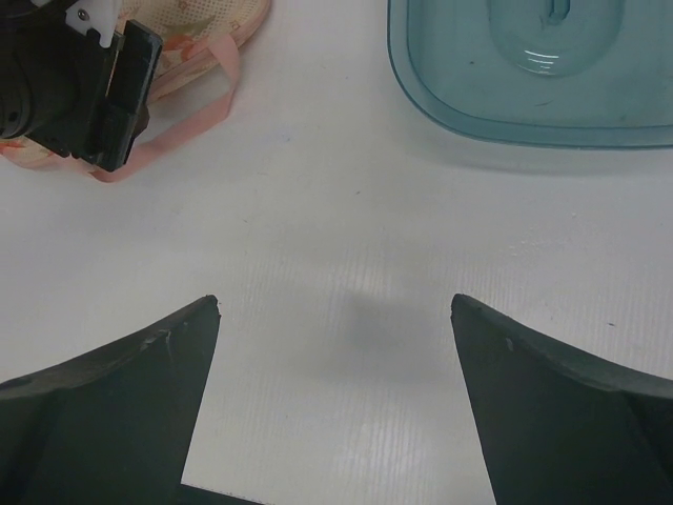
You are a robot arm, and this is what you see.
Q: Please determine whether the point at x=125, y=108 is closer to the camera than the table at x=347, y=210. Write 1 for yes and 0 for no.
A: 1
Q: Please report how much more distance separates the camera from the point at x=172, y=356 than from the point at x=89, y=404.
A: Roughly 3.5 cm
Q: Distance to the point at x=13, y=306 exceeds distance to the point at x=45, y=437 by how much?
A: Roughly 31.8 cm
Q: Tell me the distance from the camera to the point at x=139, y=349.
A: Roughly 9.4 cm
Q: Need depth of the point at x=20, y=221 from the camera.
A: Roughly 38.8 cm
Q: what's the real distance the point at x=45, y=437 to the table at x=347, y=210
A: Roughly 28.5 cm
